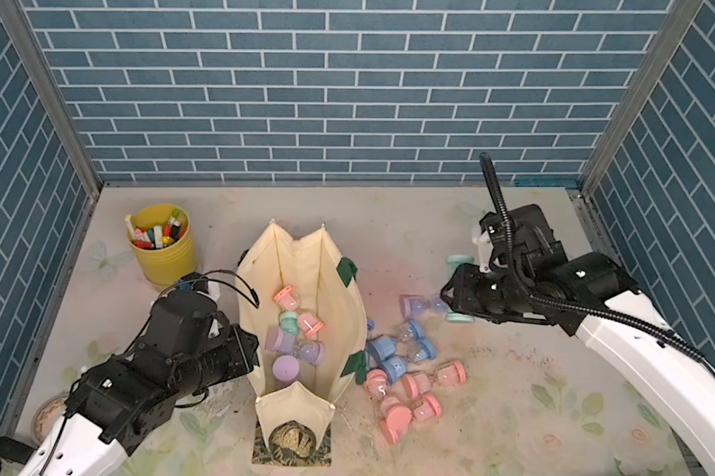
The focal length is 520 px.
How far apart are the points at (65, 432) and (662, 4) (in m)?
1.138
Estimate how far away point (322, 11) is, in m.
0.945
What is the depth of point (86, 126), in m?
1.129
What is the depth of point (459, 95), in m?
1.080
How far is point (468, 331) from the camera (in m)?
0.993
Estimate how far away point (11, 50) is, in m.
0.953
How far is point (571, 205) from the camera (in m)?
1.215
